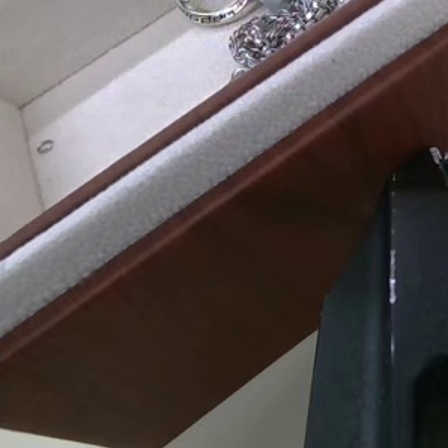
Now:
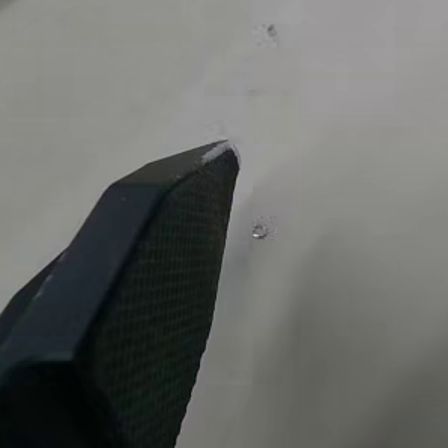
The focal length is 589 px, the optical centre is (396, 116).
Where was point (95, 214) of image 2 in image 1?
on the gripper
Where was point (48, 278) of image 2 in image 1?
on the gripper
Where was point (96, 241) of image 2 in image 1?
on the gripper
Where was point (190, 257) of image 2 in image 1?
on the gripper
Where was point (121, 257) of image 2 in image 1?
on the gripper
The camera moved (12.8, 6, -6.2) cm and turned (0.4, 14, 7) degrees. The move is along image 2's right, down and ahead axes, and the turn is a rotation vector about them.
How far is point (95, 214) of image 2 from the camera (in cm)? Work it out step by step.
Same point in image 1: it moves with the camera, so can't triangulate
Depth by eye ≈ 6.7 cm
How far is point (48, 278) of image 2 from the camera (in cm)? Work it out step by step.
Same point in image 1: it moves with the camera, so can't triangulate
Depth by eye ≈ 5.9 cm
